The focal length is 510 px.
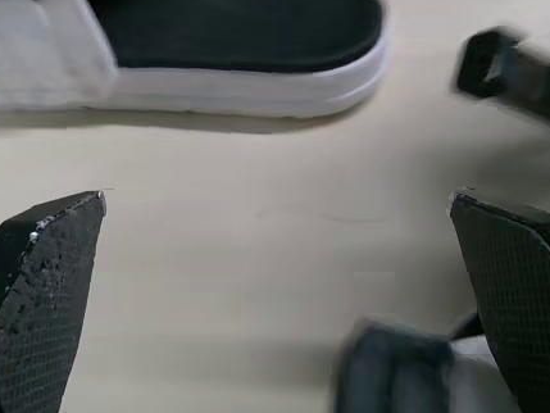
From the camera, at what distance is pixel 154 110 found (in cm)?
21.3

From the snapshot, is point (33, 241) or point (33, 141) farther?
point (33, 141)

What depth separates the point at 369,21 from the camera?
0.675ft

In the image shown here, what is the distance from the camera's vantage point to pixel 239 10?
215 millimetres

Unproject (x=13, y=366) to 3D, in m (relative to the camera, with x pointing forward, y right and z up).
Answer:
(0.062, -0.033, -0.020)

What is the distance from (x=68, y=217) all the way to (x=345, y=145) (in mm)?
135

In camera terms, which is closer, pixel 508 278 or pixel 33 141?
pixel 508 278

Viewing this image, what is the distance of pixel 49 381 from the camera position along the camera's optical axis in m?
0.072

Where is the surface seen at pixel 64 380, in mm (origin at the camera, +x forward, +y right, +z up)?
(79, -33, -27)

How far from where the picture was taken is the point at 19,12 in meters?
0.183

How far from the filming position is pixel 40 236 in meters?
0.070

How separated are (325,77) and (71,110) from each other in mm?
113

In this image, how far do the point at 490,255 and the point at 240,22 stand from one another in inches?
6.13

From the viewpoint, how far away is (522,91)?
0.129 m

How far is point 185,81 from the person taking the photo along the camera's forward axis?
0.199m

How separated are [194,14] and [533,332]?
0.607 ft

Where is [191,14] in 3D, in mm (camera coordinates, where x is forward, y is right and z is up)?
(214, -37, 84)

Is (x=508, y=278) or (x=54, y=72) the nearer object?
(x=508, y=278)

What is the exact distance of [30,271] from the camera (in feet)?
0.218

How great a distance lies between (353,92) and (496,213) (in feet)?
0.405

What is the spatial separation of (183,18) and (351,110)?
0.273 ft
